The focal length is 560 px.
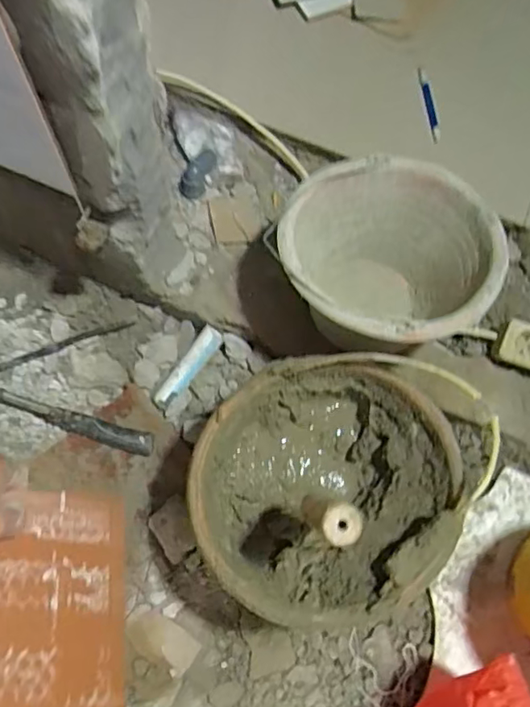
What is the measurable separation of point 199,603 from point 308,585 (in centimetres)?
24.4

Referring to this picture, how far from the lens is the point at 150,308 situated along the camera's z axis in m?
0.844

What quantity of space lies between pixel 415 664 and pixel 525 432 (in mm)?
326

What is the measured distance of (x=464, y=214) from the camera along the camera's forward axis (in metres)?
0.694

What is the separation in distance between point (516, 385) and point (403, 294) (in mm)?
201

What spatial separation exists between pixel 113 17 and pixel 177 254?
376mm

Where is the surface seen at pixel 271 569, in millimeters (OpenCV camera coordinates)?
(7, 222, 573)

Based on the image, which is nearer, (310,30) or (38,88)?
(38,88)

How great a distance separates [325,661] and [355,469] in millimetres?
259

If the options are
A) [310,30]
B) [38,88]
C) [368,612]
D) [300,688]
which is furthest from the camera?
[310,30]

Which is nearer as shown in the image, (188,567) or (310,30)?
(188,567)

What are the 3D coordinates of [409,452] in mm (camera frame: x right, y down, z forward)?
(162, 111, 626)

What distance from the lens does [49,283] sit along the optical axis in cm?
84.7

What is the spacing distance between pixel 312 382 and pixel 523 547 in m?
0.345

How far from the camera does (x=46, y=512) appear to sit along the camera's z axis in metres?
0.483

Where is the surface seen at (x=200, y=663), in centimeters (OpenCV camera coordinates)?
(-8.3, 39.8, 71.4)

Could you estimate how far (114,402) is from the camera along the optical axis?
79.7cm

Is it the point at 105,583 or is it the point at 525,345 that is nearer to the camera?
the point at 105,583

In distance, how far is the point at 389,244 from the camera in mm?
781

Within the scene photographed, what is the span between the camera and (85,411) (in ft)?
2.603

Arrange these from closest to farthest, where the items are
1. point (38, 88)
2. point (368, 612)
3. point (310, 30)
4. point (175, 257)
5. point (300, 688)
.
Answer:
point (38, 88) < point (368, 612) < point (300, 688) < point (175, 257) < point (310, 30)

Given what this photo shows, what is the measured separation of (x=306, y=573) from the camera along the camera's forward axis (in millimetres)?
558

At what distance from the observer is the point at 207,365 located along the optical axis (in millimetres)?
817
